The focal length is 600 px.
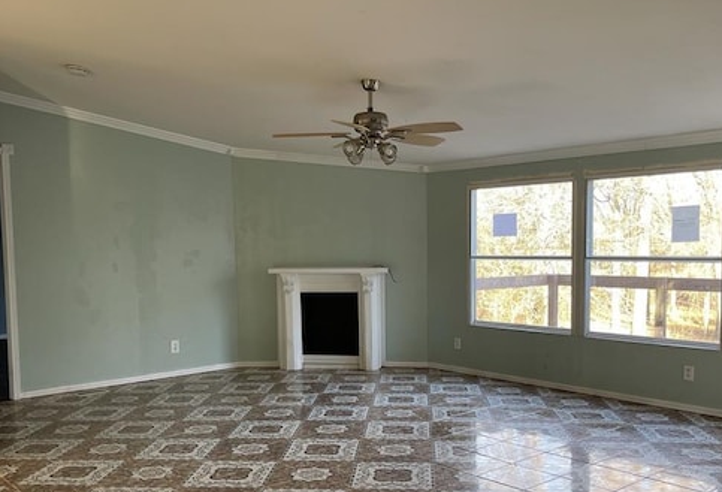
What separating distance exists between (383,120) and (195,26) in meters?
1.21

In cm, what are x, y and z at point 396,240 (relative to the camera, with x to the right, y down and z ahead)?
(41, -7, 688)

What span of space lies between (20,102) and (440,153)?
3.88 m

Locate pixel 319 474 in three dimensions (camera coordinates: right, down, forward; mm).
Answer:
(-255, 1391, 3601)

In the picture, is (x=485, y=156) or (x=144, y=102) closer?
(x=144, y=102)

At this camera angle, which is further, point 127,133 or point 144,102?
point 127,133

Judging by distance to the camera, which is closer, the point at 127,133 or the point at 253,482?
the point at 253,482

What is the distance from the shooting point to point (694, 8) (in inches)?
104

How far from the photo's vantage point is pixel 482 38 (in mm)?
3076

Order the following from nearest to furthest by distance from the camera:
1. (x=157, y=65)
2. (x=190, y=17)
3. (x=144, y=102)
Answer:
(x=190, y=17), (x=157, y=65), (x=144, y=102)

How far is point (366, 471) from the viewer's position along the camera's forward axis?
365 centimetres

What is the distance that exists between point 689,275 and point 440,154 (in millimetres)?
2557

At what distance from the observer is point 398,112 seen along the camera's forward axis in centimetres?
466

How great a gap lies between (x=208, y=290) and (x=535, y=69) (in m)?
4.25

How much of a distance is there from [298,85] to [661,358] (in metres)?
3.87

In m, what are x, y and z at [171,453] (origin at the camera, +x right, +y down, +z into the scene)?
(-1.28, 1.40, 3.98)

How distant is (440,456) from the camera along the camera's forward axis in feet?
12.8

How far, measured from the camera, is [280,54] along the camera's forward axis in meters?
3.47

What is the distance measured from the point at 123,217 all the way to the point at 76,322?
109cm

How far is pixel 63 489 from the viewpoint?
3.38 metres

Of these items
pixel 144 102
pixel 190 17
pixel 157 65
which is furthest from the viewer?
pixel 144 102

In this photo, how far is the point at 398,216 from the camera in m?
6.87

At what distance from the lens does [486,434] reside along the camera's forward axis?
4398 millimetres
